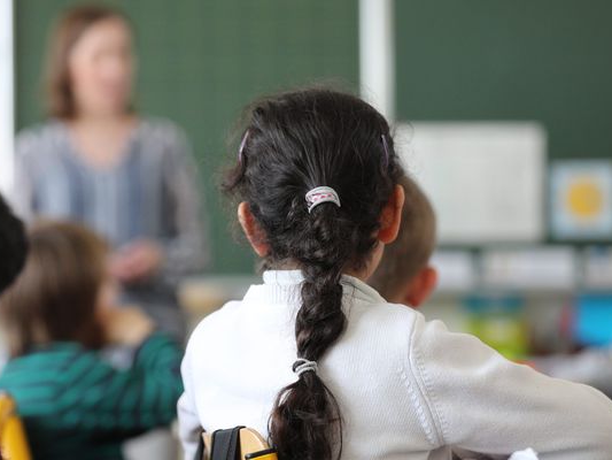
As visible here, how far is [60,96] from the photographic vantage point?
7494 mm

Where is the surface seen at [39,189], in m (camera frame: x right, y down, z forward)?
(-0.95, -0.14, 7.33)

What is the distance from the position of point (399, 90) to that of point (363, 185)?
7063 millimetres

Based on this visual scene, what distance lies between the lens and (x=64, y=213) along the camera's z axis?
7.29 meters

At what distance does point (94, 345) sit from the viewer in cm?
453

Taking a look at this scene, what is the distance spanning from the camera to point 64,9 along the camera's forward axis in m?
8.94

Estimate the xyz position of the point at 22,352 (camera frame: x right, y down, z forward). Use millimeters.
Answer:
(-597, 258, 4345)

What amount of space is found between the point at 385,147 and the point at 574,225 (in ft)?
23.9

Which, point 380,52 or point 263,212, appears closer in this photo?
point 263,212

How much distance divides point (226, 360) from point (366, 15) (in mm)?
7042

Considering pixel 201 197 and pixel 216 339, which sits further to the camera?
pixel 201 197

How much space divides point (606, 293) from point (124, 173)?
120 inches

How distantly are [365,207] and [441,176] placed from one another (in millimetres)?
7369

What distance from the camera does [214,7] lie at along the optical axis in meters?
9.27

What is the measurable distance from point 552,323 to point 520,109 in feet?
3.34

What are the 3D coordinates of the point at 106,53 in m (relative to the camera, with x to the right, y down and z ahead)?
(-0.72, -0.63, 7.42)

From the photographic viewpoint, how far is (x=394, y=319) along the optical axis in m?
2.40

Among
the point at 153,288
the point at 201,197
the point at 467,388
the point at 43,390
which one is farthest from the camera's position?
the point at 201,197

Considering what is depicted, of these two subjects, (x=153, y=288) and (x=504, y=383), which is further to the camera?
(x=153, y=288)

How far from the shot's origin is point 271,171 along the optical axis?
251 centimetres

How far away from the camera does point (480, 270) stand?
379 inches

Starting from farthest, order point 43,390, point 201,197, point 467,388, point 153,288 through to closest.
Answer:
point 201,197
point 153,288
point 43,390
point 467,388

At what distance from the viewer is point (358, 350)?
7.81 ft
